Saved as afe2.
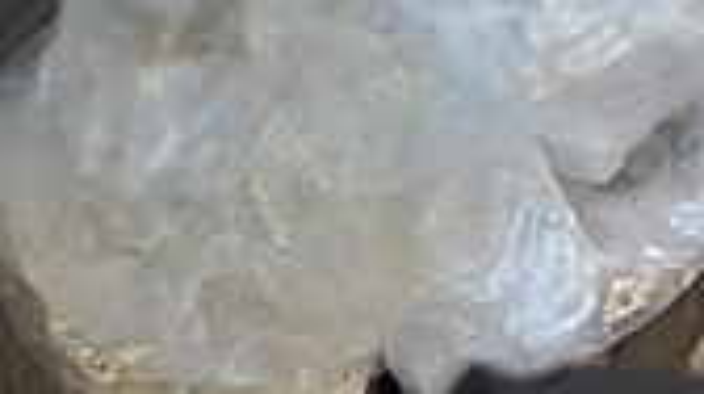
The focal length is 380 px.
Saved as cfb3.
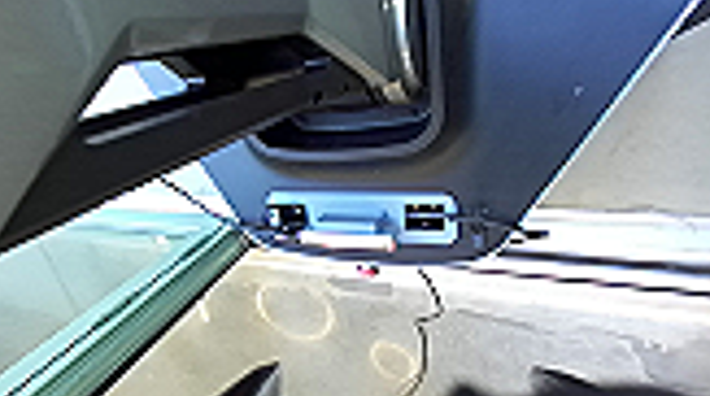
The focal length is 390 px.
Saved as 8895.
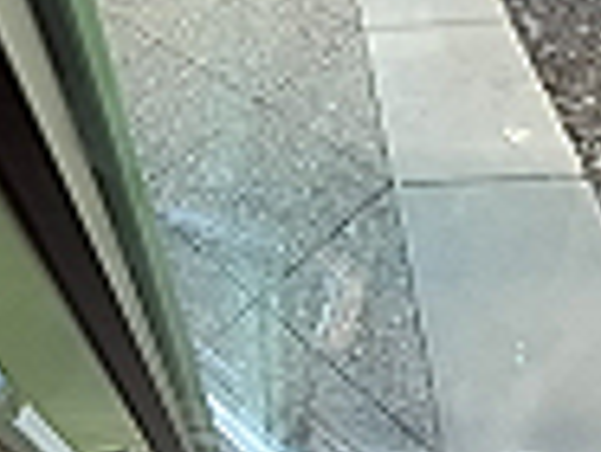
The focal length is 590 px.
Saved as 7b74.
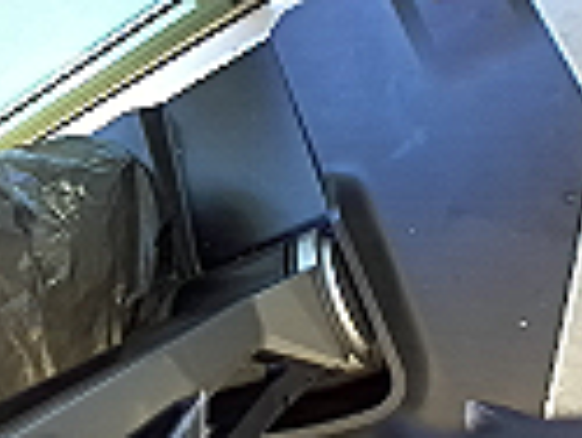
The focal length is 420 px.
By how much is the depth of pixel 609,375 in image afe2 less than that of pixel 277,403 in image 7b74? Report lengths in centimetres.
19.5
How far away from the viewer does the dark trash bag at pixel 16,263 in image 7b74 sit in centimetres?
26.3
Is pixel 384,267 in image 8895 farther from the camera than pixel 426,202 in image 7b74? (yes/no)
yes
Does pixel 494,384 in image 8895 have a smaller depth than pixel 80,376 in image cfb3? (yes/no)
no
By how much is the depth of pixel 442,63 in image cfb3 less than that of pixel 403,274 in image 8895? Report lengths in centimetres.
90.9
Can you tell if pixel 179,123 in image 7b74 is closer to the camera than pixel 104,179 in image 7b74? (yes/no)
no
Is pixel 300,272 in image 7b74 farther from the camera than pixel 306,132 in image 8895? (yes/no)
no
